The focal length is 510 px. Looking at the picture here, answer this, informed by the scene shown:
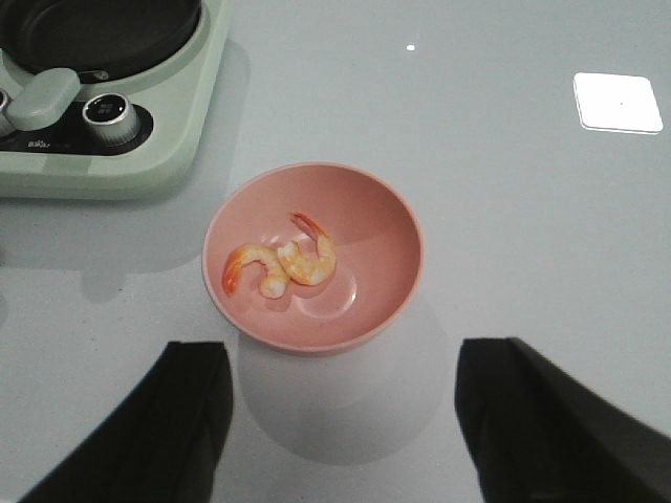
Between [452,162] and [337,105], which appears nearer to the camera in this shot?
[452,162]

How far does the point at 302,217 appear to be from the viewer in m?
0.368

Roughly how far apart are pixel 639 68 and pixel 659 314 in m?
0.259

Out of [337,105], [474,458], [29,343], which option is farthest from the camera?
[337,105]

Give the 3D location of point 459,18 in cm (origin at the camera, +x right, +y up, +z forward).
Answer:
(13.0, 22.6, 53.2)

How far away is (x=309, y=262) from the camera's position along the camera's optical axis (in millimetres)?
357

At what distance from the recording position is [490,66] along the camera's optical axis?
0.491 meters

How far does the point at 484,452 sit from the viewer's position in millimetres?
94

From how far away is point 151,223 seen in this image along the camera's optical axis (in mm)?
398

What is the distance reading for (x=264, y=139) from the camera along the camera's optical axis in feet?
1.455

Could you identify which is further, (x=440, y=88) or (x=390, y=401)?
(x=440, y=88)

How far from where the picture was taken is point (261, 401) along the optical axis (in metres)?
0.323

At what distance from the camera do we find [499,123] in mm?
450

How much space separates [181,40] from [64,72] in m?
0.097

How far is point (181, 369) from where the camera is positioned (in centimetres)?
10.0

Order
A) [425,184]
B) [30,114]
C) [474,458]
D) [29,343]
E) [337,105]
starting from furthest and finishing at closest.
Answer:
[337,105] > [425,184] > [29,343] > [30,114] > [474,458]

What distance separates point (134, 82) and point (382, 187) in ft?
0.680

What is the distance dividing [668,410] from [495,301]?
0.386 ft

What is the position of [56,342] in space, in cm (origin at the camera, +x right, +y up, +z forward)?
(-18.3, -6.8, 34.6)

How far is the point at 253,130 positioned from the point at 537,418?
397 mm

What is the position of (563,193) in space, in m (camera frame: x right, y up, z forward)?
(0.181, 0.036, 0.407)

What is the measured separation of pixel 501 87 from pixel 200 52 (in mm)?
267

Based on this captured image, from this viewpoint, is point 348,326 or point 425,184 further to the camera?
point 425,184
